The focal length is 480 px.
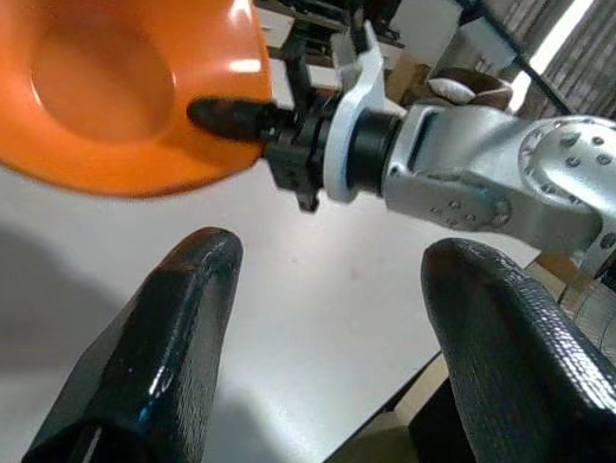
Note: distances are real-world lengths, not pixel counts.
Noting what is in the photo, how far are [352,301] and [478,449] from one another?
339mm

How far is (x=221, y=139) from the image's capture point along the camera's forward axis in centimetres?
28.0

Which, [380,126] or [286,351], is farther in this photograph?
[286,351]

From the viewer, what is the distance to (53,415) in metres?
0.061

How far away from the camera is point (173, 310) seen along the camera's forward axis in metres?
0.067

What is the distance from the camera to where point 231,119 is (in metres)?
0.270

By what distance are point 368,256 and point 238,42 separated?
253 mm

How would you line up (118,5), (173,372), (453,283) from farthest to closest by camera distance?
(118,5) → (453,283) → (173,372)

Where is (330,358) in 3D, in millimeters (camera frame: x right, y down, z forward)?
(16, 91, 349)

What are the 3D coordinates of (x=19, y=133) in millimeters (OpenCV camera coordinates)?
(-144, -49, 232)

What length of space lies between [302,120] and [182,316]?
0.677 feet

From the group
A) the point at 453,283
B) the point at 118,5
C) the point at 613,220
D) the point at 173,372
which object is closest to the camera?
the point at 173,372

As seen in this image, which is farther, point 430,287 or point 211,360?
point 430,287

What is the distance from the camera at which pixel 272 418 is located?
0.287m

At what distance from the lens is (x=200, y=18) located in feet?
1.000

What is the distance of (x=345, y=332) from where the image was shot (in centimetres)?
37.9

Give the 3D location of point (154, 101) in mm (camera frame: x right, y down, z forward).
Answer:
(-96, -81, 293)

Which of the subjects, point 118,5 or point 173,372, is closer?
point 173,372

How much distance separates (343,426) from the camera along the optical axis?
305mm

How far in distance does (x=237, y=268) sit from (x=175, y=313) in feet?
0.113

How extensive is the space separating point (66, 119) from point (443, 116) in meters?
0.204

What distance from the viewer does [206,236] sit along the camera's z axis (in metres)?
0.094

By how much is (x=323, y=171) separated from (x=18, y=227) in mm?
212
